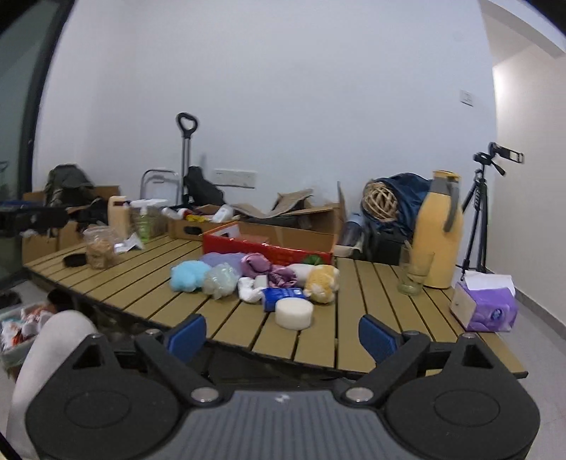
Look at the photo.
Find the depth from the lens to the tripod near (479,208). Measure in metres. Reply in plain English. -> In camera coordinates, the tripod near (479,208) has a depth of 0.94 metres.
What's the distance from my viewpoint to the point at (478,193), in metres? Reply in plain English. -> The point at (478,193) lies at roughly 0.93 metres from the camera.
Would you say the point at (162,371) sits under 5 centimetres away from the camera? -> No.
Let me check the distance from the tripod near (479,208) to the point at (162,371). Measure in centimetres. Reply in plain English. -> In the real scene, the tripod near (479,208) and the point at (162,371) are separated by 130 centimetres, point to point.
